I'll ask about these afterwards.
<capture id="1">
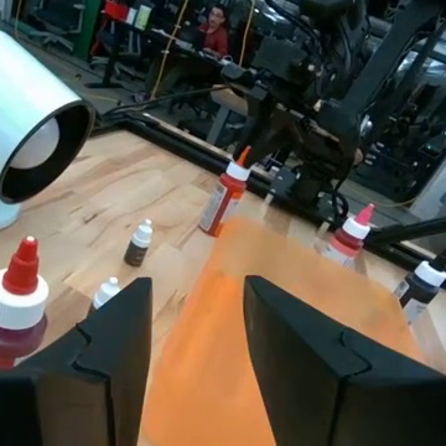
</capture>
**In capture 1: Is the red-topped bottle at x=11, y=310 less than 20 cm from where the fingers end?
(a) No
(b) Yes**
b

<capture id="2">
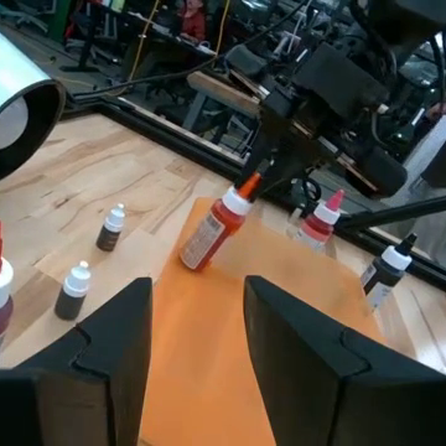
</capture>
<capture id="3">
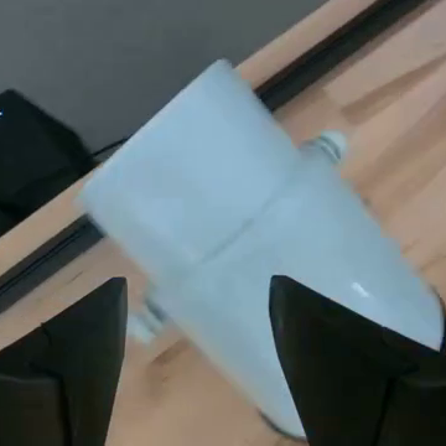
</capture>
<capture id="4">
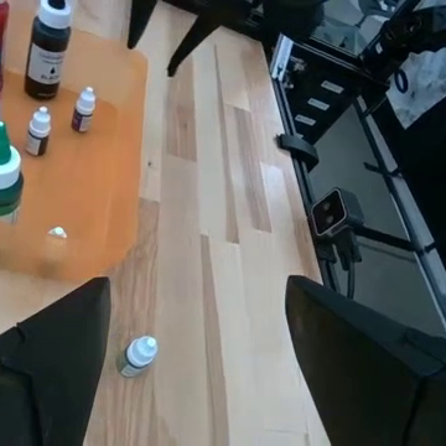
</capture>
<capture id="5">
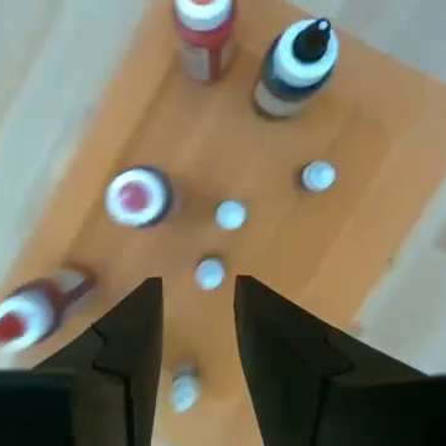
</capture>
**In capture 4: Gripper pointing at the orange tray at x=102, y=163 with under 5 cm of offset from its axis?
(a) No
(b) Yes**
a

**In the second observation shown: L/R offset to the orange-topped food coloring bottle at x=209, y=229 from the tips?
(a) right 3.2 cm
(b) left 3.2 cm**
a

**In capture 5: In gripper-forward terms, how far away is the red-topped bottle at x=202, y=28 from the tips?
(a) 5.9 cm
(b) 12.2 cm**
b

